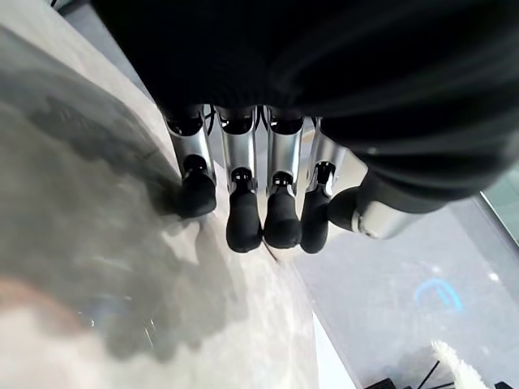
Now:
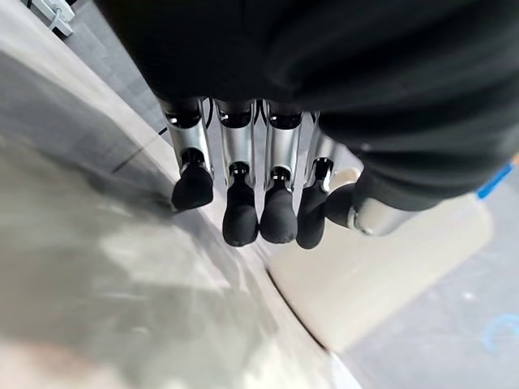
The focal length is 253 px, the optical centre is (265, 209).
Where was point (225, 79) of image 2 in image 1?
on the gripper
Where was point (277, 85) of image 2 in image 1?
on the gripper
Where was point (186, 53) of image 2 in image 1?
on the gripper
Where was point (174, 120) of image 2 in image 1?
on the gripper
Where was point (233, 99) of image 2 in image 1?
on the gripper
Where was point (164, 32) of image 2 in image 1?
on the gripper
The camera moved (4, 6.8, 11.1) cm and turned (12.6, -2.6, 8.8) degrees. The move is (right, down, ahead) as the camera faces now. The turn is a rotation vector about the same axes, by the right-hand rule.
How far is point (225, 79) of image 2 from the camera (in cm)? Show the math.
Match in image 1: it moves with the camera, so can't triangulate
Depth ≈ 7.1 cm
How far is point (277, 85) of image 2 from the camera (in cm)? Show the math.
Match in image 1: it moves with the camera, so can't triangulate
Depth ≈ 7.0 cm
